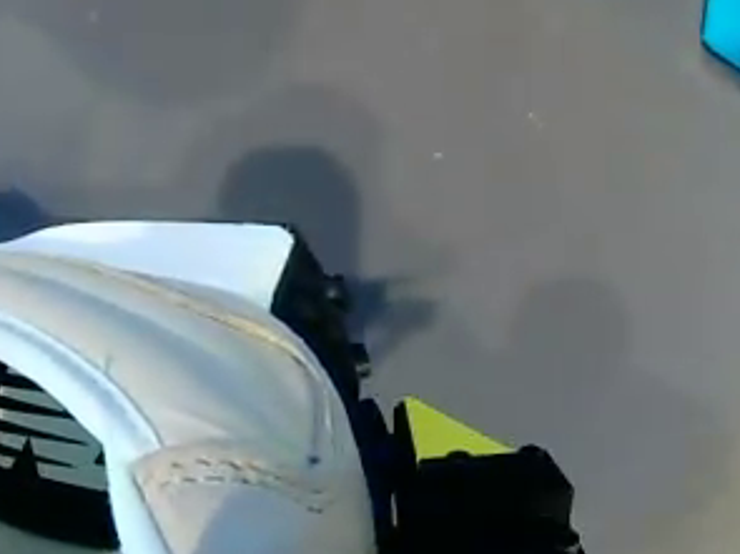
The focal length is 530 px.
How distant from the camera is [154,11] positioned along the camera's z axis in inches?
8.94

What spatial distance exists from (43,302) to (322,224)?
0.19 metres

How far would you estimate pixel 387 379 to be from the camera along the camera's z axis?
281 mm

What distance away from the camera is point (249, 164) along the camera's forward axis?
0.819ft

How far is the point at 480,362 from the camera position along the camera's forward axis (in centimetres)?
28.4

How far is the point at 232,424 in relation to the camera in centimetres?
7.4

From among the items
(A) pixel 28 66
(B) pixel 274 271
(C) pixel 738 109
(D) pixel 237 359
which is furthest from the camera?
(C) pixel 738 109

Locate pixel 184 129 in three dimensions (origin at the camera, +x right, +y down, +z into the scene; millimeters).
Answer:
(-92, -72, 242)

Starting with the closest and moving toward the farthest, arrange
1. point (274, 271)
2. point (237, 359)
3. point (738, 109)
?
point (237, 359) < point (274, 271) < point (738, 109)

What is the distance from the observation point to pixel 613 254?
0.920ft

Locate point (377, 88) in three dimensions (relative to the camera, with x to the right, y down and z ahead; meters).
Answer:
(0.004, -0.092, 0.248)

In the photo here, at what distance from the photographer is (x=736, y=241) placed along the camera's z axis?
0.953ft

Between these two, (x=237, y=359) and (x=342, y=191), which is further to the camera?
(x=342, y=191)

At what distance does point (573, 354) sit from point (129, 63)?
0.29 m

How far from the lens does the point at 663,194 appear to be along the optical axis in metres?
0.28

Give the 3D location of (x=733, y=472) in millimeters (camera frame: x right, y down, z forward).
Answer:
(294, 171, 336)

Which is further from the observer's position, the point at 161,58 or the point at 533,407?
the point at 533,407

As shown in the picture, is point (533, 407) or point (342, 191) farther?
point (533, 407)

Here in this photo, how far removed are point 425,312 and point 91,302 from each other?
8.24 inches

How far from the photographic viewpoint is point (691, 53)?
261mm

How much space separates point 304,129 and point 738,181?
27.8 centimetres

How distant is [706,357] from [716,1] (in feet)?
0.77

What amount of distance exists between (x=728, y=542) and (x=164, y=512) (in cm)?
51.3
